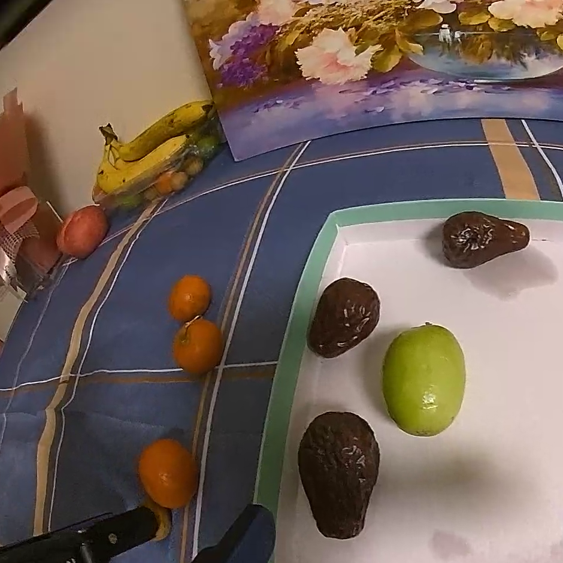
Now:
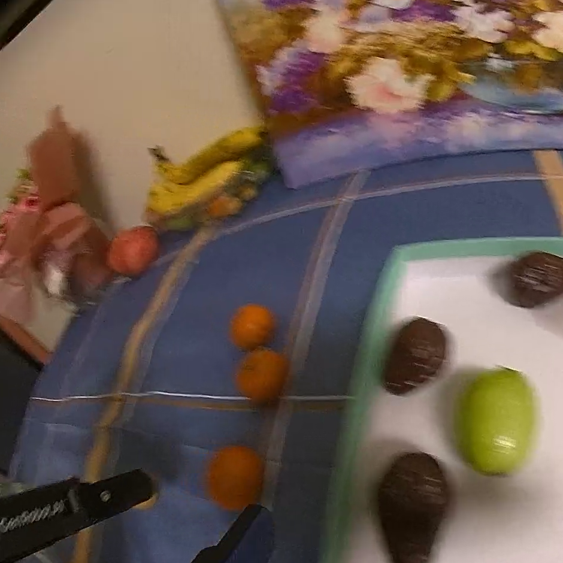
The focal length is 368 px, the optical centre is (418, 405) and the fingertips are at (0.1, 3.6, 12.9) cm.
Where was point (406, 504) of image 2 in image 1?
[333, 466]
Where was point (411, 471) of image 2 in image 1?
[337, 432]
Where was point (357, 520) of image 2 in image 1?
[287, 486]
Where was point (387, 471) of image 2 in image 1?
[313, 432]
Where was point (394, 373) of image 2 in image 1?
[320, 334]
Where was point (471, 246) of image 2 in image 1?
[406, 208]
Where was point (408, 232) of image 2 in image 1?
[347, 198]
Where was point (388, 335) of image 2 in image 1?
[316, 298]
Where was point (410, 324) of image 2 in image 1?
[337, 285]
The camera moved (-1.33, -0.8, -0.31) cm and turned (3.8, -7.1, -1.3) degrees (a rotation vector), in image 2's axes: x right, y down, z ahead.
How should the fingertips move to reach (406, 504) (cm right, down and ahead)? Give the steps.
Match in image 1: (333, 466)
Lens distortion: too large to triangulate
Estimated depth ≈ 15.7 cm
Right of the camera = (x − centre x) × depth ÷ focal length = (406 − 418) × 15.7 ÷ 368 = -0.5 cm
Down from the camera = (y − centre y) × depth ÷ focal length = (504 − 405) × 15.7 ÷ 368 = 4.2 cm
Offset = (right, down, depth) − fingertips = (-0.5, 4.2, 15.7) − (0.1, 3.6, 12.9) = (-0.6, 0.6, 2.8) cm
Would the fingertips close on that exact spot? no
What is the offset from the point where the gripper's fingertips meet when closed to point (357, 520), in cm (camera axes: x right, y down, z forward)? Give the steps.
Match in image 1: (287, 486)
Lens distortion: too large to triangulate
Estimated depth ≈ 17.8 cm
Right of the camera ≈ -3.1 cm
Down from the camera ≈ 5.8 cm
Offset = (right, down, depth) − fingertips = (-3.1, 5.8, 17.8) − (0.1, 3.6, 12.9) = (-3.2, 2.2, 4.9) cm
Would the fingertips close on that exact spot? no
